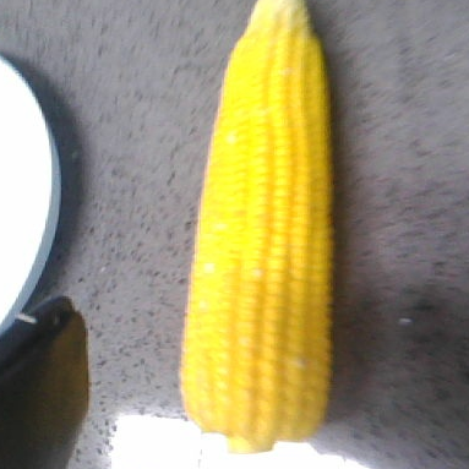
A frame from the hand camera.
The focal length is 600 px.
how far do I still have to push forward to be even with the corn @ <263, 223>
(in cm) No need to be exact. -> 9
